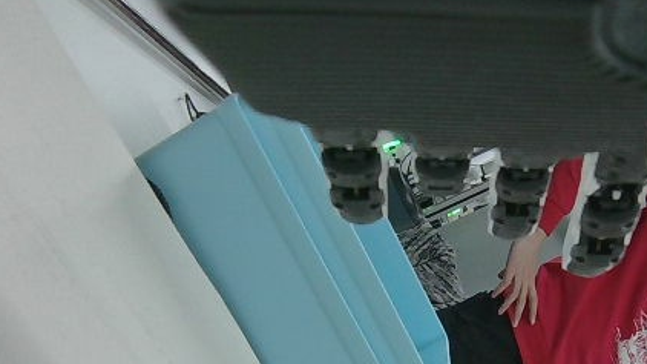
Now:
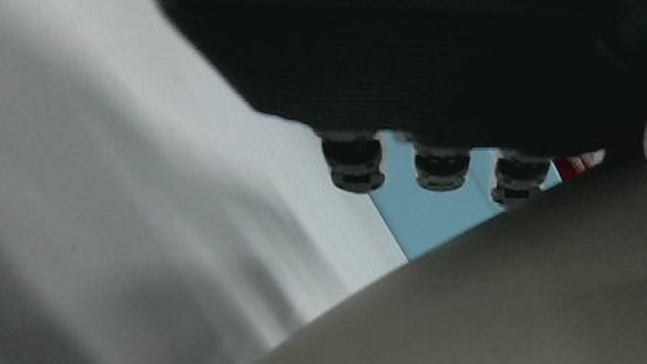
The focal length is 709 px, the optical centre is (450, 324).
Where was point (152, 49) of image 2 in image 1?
out of view
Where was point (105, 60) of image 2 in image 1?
out of view
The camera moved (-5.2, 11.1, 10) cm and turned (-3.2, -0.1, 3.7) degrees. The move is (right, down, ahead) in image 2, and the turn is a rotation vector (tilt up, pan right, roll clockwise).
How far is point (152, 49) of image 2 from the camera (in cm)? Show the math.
Match in image 1: out of view, so can't triangulate
Depth by eye ≈ 23.9 cm
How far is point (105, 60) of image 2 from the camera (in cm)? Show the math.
Match in image 1: out of view, so can't triangulate
Depth by eye ≈ 19.8 cm
